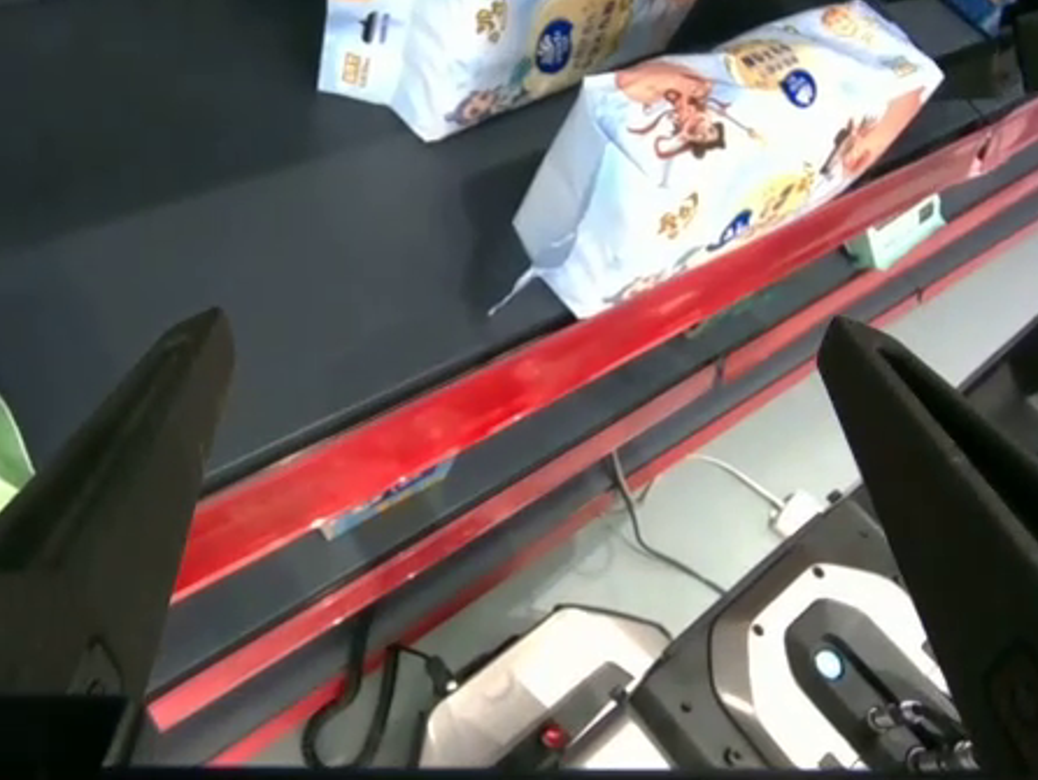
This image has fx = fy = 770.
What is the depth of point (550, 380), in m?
0.401
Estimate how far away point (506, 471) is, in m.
0.808
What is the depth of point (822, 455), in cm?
149.5
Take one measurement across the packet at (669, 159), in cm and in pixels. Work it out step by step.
Physical span ≈ 22.9 cm
Edge pixels: (517, 230), (914, 47)
Span in the image = √((914 - 517)² + (230 - 47)²) = 437 px
